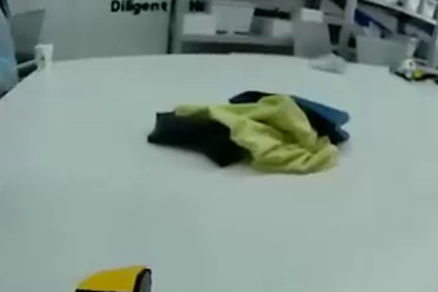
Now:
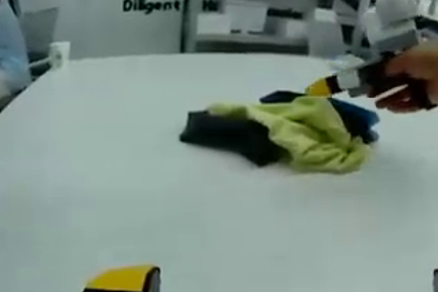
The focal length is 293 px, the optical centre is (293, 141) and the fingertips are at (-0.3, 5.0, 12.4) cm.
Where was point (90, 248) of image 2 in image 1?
[69, 249]
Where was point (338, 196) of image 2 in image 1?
[303, 196]
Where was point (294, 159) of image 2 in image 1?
[254, 159]
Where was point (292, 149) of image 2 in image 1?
[253, 149]
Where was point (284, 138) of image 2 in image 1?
[245, 138]
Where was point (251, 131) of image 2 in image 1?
[213, 131]
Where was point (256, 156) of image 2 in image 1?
[219, 156]
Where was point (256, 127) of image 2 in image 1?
[218, 127]
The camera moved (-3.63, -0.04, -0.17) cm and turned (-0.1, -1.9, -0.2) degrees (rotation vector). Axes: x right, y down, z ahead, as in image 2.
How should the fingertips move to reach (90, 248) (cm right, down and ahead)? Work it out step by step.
In image 1: (69, 249)
Lens distortion: too large to triangulate
Depth ≈ 19.6 cm
Right of the camera ≈ -17.6 cm
Down from the camera ≈ 9.3 cm
Offset = (right, down, depth) - fingertips = (-17.6, 9.3, 19.6) - (-0.3, 5.0, 12.4) = (-17.3, 4.3, 7.2) cm
Is that point where the fingertips would close? no
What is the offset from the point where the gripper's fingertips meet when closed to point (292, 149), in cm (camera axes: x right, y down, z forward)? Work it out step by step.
In image 1: (253, 149)
Lens distortion: small
With the camera's turn undone = (253, 149) rotated by (0.1, 1.9, 0.2) degrees = (263, 148)
Disparity in x = 263 - 292 = -29 px
Pixels from centre = 263 - 293 = -30 px
Depth = (focal length × move right - pixels from centre × move ahead) / disparity = (293 × (-3.63) - (-30) × (-0.17)) / (-29) = (-1063.59 - 5.1) / (-29) = -1068.69 / (-29) = 36.9 cm
Right of the camera = (x - centre x) × depth / focal length = (292 - 293) × 36.9 / 293 = -0.1 cm
Down from the camera = (y - centre y) × depth / focal length = (149 - 141) × 36.9 / 293 = 1.0 cm
Offset = (right, down, depth) - fingertips = (-0.1, 1.0, 36.9) - (-0.3, 5.0, 12.4) = (0.2, -4.0, 24.5) cm
Is that point where the fingertips would close? no
